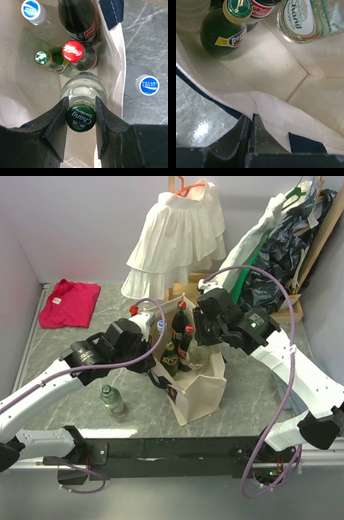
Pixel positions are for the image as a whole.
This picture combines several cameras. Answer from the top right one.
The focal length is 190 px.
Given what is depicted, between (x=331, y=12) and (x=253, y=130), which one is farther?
(x=331, y=12)

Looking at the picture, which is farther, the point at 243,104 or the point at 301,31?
the point at 301,31

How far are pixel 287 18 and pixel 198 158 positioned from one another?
0.700ft

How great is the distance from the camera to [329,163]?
3.1 centimetres

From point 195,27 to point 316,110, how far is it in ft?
0.75

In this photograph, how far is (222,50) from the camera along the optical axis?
0.885 feet

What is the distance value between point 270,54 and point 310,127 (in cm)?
22.4

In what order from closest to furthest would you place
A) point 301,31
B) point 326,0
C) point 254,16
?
point 326,0
point 301,31
point 254,16

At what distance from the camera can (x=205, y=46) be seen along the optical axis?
28.0 centimetres

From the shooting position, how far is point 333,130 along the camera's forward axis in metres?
0.22

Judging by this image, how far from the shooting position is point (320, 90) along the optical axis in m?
0.30

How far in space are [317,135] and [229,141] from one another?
13.0 centimetres

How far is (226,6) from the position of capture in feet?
0.58

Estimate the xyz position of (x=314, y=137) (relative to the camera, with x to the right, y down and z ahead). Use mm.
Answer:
(55, 54, 185)

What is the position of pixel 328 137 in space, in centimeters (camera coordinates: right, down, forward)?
(7.4, 5.7, 19.5)

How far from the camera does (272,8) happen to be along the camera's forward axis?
9.61 inches

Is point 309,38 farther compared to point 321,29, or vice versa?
point 309,38

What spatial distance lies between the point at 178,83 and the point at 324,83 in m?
0.26

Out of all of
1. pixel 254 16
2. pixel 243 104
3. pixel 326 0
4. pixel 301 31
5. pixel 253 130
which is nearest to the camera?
pixel 253 130

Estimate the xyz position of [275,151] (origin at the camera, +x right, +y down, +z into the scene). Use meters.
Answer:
(0.006, 0.028, 0.076)

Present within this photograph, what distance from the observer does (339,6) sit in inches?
6.33

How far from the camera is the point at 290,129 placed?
17.8cm

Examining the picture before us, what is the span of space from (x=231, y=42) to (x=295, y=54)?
0.19 metres
